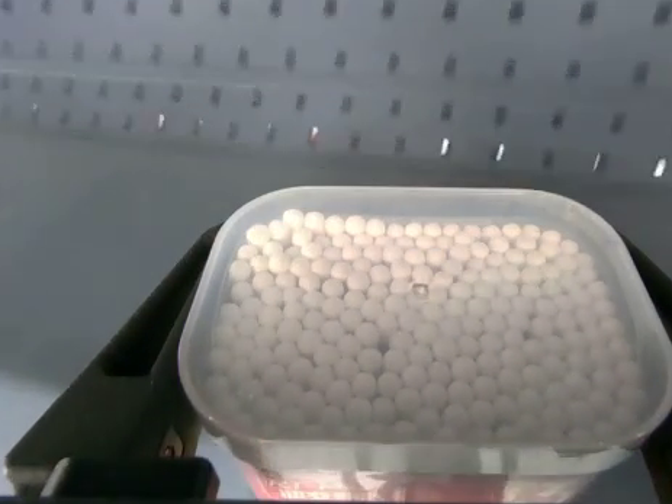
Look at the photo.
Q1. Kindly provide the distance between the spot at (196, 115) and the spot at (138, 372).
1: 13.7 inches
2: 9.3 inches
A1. 2

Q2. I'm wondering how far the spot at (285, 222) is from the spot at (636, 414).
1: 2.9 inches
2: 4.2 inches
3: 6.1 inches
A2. 1

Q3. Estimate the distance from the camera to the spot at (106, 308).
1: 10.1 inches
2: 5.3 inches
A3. 1

